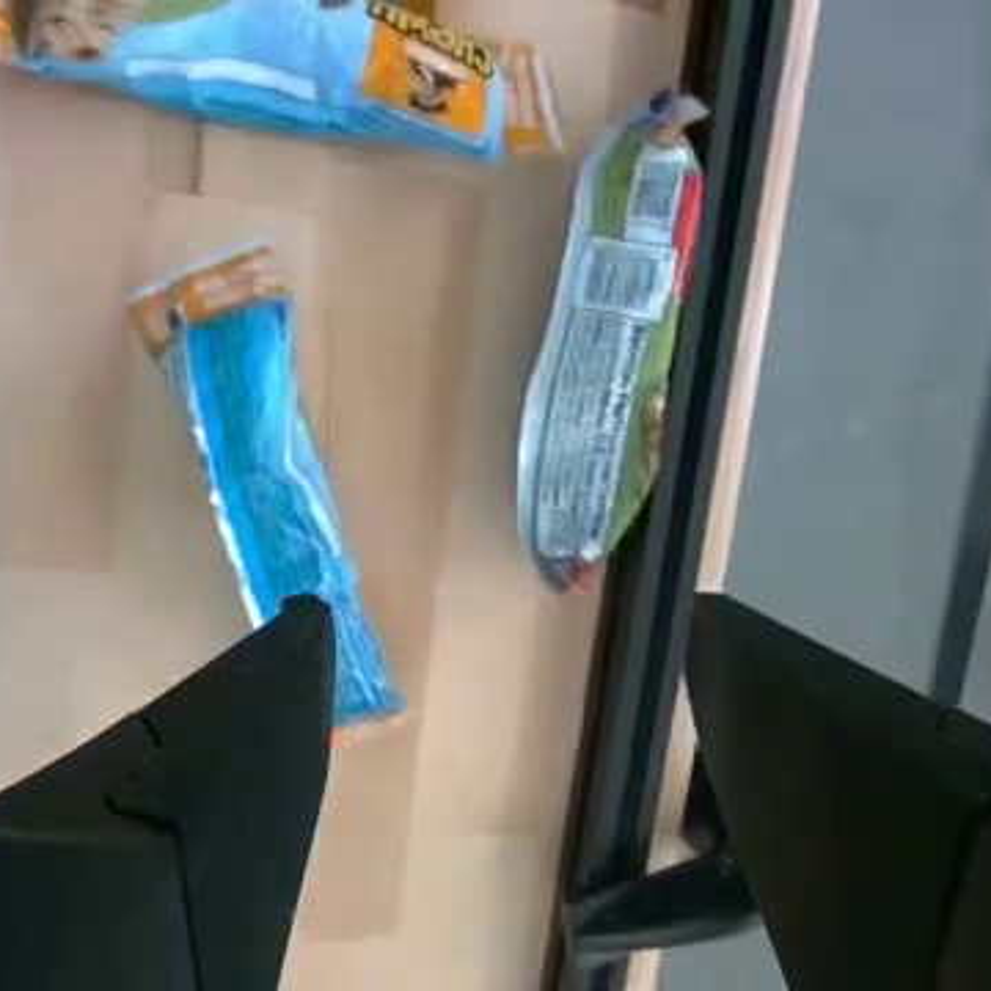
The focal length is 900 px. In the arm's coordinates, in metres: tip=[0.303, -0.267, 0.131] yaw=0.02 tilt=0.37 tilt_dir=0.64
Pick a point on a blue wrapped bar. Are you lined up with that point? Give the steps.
Blue wrapped bar: pixel (268, 472)
Spot straight below the gripper: (336, 494)
Offset right in the picture ~ -0.018 m
Offset up in the picture ~ 0.008 m
Picture right, in the arm's axes = (cos(yaw), sin(yaw)) = (cos(0.02), sin(0.02)) = (1.000, 0.020)
Picture up, in the arm's axes = (-sin(yaw), cos(yaw)) = (-0.020, 1.000)
Move = offset right * picture right + offset up * picture up = -0.018 * (1.000, 0.020) + 0.008 * (-0.020, 1.000) = (-0.018, 0.008) m
Target = tip + move = (0.303, -0.267) + (-0.018, 0.008) = (0.285, -0.259) m
Length of the move = sqrt((-0.018)**2 + 0.008**2) = 0.01970 m
Lined up (within 0.02 m)? 0.01970 < 0.02, so yes
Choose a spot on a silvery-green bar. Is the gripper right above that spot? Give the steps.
Silvery-green bar: pixel (609, 348)
Spot straight below the gripper: (336, 494)
Offset right in the picture ~ 0.073 m
Offset up in the picture ~ 0.038 m
Picture right, in the arm's axes = (cos(yaw), sin(yaw)) = (cos(0.02), sin(0.02)) = (1.000, 0.020)
Picture up, in the arm's axes = (-sin(yaw), cos(yaw)) = (-0.020, 1.000)
Move = offset right * picture right + offset up * picture up = 0.073 * (1.000, 0.020) + 0.038 * (-0.020, 1.000) = (0.072, 0.039) m
Target = tip + move = (0.303, -0.267) + (0.072, 0.039) = (0.375, -0.228) m
Length of the move = sqrt(0.072**2 + 0.039**2) = 0.082 m
Lined up (within 0.02 m)? 0.082 >= 0.02, so no
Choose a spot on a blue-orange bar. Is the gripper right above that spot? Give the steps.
Blue-orange bar: pixel (260, 64)
Spot straight below the gripper: (336, 494)
Offset right in the picture ~ -0.018 m
Offset up in the picture ~ 0.099 m
Picture right, in the arm's axes = (cos(yaw), sin(yaw)) = (cos(0.02), sin(0.02)) = (1.000, 0.020)
Picture up, in the arm's axes = (-sin(yaw), cos(yaw)) = (-0.020, 1.000)
Move = offset right * picture right + offset up * picture up = -0.018 * (1.000, 0.020) + 0.099 * (-0.020, 1.000) = (-0.020, 0.099) m
Target = tip + move = (0.303, -0.267) + (-0.020, 0.099) = (0.283, -0.168) m
Length of the move = sqrt((-0.020)**2 + 0.099**2) = 0.101 m
Lined up (within 0.02 m)? 0.101 >= 0.02, so no
